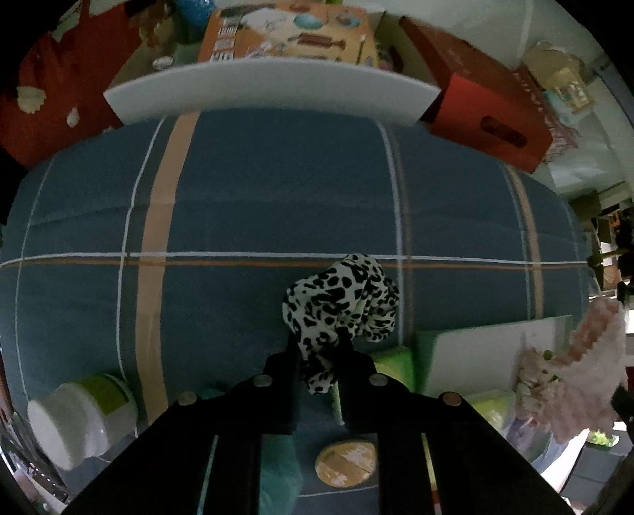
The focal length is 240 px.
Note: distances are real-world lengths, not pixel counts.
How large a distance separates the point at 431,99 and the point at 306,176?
0.200 metres

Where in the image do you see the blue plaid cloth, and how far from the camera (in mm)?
(277, 190), 191 mm

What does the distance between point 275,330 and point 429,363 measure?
0.382 ft

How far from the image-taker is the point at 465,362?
0.191m

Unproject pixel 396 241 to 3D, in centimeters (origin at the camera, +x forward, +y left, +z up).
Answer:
(20.0, -6.9, 2.7)

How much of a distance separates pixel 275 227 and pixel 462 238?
0.182 meters

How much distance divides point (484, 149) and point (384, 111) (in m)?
0.239

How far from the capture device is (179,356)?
0.159 metres

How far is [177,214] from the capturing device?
0.570 ft

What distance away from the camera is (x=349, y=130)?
0.701ft

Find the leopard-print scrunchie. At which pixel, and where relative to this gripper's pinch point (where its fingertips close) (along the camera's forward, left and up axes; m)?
(343, 302), offset (-0.019, -0.013, 0.021)

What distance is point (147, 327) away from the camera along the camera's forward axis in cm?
15.8

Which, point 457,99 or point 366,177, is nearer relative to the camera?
point 366,177

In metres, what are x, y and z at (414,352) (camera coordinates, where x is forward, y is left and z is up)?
(0.179, -0.080, -0.064)

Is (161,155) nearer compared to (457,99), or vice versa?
(161,155)

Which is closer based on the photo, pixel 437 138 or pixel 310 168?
pixel 310 168

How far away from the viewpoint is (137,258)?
16.3 centimetres

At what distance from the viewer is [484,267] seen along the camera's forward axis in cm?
21.4

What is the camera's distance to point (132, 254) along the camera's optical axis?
16.2cm
